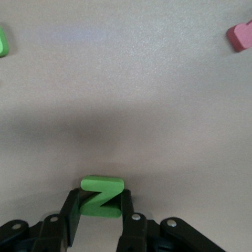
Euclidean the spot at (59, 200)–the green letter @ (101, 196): 3.6 cm
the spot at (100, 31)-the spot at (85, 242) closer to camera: the spot at (100, 31)
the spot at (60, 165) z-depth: 14.9 cm
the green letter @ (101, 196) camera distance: 14.6 cm
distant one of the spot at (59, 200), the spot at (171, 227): the spot at (59, 200)
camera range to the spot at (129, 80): 14.1 cm
